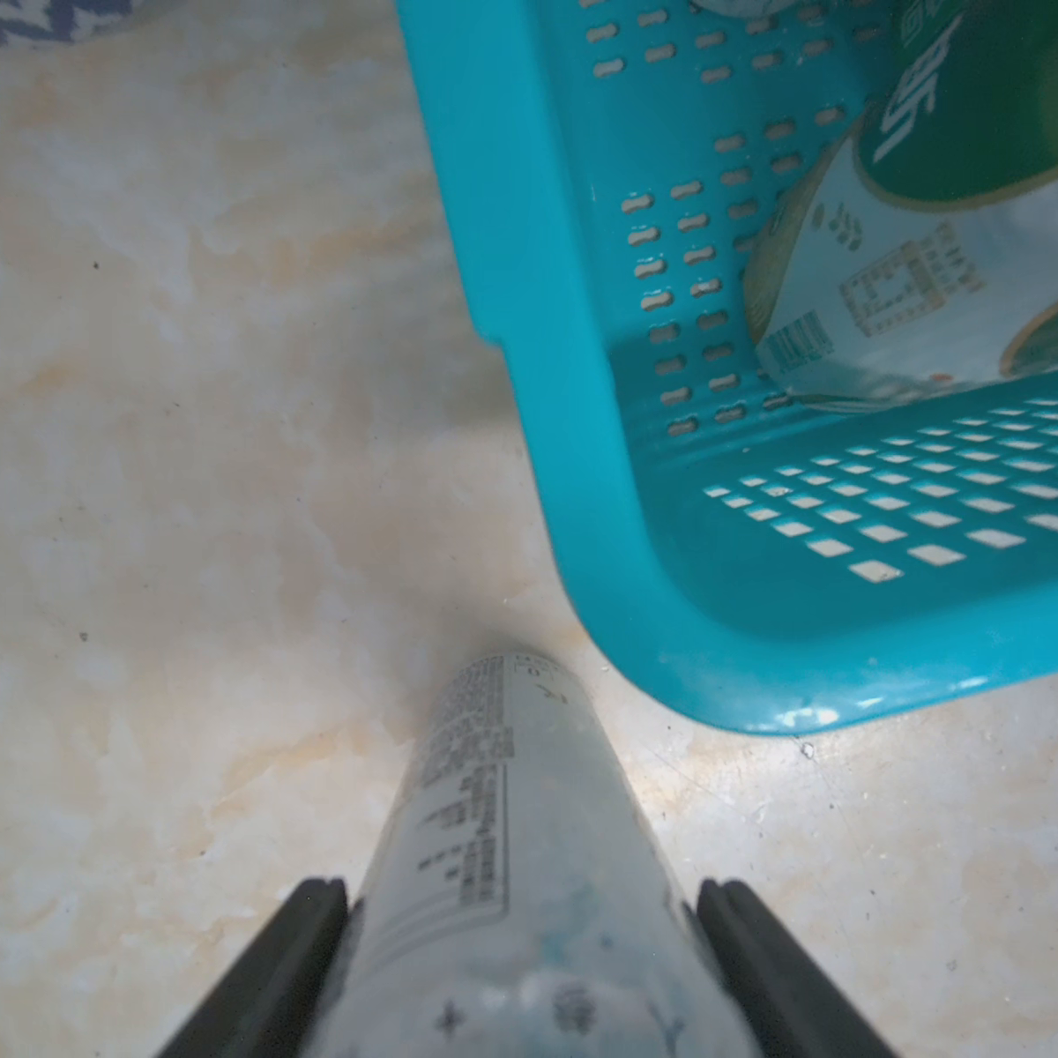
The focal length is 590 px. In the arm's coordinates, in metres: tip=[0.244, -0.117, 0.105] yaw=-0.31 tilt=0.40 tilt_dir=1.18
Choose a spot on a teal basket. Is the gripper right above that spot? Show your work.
Teal basket: pixel (815, 570)
Where the gripper would land: (495, 704)
Gap right in the picture ≈ 0.057 m
Gap up in the picture ≈ 0.048 m
Picture right, in the arm's axes = (cos(yaw), sin(yaw)) = (cos(-0.31), sin(-0.31)) = (0.952, -0.305)
Picture up, in the arm's axes = (-sin(yaw), cos(yaw)) = (0.305, 0.952)
Move = gap right * picture right + gap up * picture up = 0.057 * (0.952, -0.305) + 0.048 * (0.305, 0.952) = (0.069, 0.028) m
Goal = tip + move = (0.244, -0.117) + (0.069, 0.028) = (0.313, -0.089) m
Length of the move = sqrt(0.069^2 + 0.028^2) = 0.074 m
Lined up (within 0.02 m)? 0.074 >= 0.02, so no
